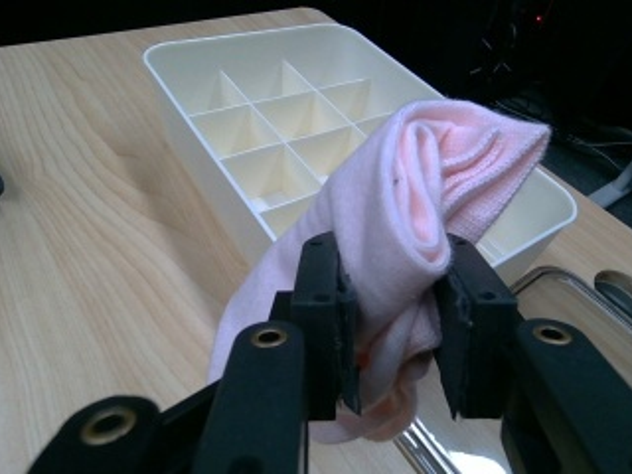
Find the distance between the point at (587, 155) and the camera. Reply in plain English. That's 158 cm.
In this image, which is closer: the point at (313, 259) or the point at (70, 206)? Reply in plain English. That's the point at (313, 259).
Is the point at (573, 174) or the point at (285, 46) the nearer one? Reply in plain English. Going with the point at (285, 46).
